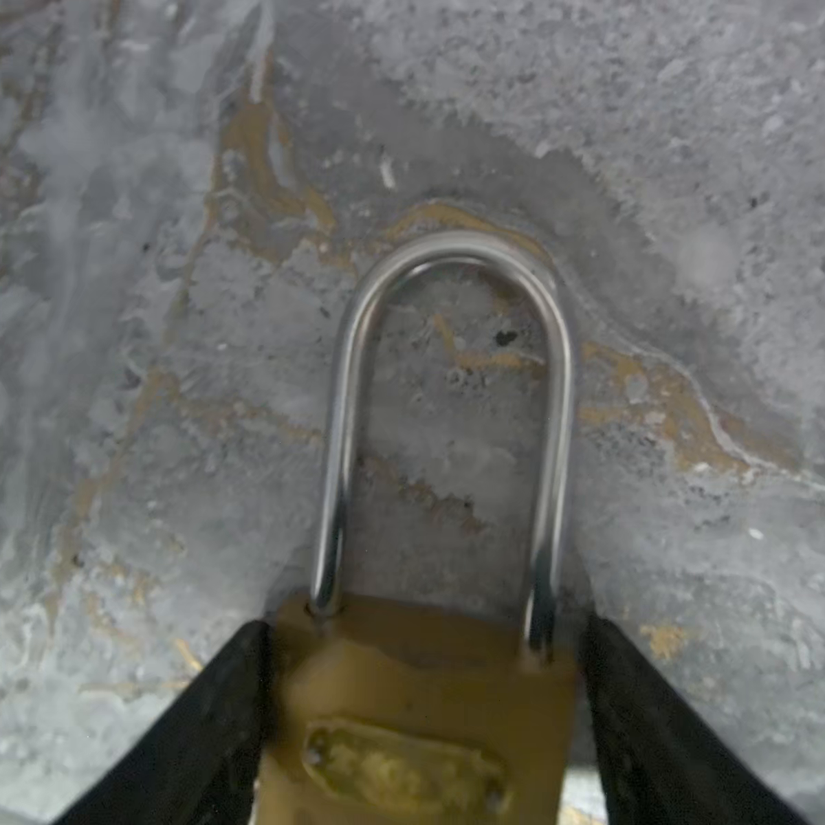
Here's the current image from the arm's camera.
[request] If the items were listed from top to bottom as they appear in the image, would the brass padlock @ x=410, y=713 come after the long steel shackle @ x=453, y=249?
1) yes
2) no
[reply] 1
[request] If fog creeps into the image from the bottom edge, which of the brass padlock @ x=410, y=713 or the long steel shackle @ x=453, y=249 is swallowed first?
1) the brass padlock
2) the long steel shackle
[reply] 1
